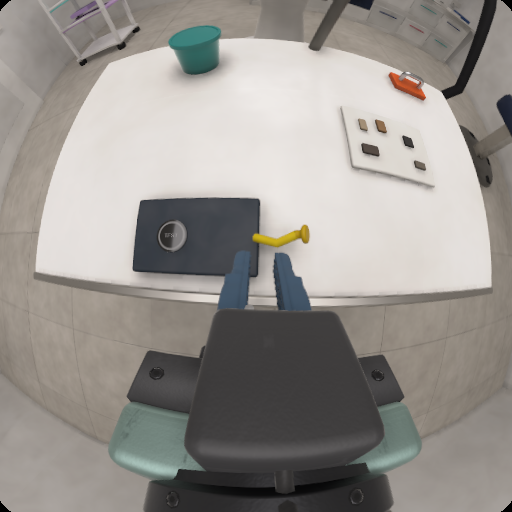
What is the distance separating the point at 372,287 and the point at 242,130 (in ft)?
0.953

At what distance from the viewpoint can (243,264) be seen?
0.143 metres

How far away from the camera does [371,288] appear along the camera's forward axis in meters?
0.258

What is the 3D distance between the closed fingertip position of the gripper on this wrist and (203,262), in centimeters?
9.7

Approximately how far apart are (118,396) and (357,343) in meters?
1.387

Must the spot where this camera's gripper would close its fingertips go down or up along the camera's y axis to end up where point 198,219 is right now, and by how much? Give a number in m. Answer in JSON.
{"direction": "up", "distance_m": 0.048}

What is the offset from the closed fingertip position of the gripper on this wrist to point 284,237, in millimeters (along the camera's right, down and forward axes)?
(25, -24, 53)

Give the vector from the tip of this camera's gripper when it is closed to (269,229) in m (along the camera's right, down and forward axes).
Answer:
(0.012, -0.037, 0.095)

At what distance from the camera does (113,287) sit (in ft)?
0.811

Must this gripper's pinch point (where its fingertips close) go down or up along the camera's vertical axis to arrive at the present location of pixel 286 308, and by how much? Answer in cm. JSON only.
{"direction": "down", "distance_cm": 2.1}

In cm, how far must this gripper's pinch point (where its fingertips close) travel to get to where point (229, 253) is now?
8.1

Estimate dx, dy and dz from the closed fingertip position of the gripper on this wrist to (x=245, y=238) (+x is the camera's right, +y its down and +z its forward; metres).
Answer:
(-0.017, -0.024, 0.075)

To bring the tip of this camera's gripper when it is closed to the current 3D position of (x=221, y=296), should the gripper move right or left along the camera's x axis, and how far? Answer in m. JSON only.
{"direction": "left", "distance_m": 0.022}

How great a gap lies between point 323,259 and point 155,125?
1.094 ft

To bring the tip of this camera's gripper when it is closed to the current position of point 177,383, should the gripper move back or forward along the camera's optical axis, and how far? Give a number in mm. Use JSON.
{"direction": "back", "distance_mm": 119}

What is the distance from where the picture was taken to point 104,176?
0.269 meters

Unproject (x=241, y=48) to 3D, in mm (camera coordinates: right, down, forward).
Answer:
(-31, -448, 305)

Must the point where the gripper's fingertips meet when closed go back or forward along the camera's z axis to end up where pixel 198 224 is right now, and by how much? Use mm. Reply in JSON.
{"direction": "forward", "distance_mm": 76}

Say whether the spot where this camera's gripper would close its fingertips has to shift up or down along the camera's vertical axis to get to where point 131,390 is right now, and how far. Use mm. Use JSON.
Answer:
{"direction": "down", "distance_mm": 33}

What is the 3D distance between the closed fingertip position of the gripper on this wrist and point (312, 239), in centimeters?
11.9
